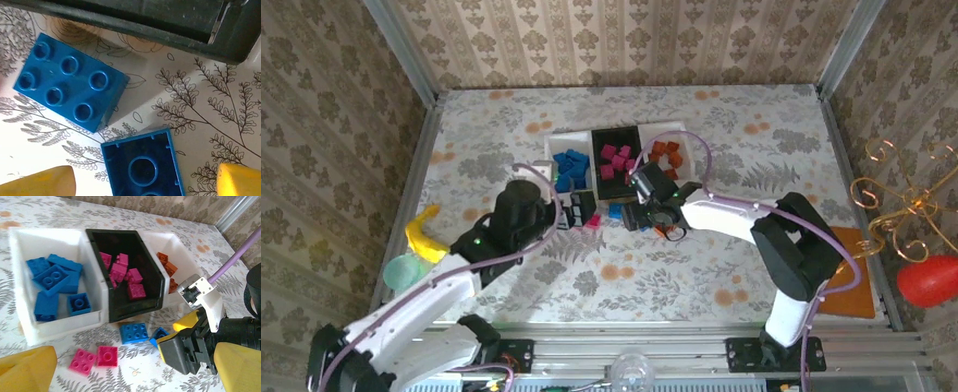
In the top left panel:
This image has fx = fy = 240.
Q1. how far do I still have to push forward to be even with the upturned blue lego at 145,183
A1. 0.005 m

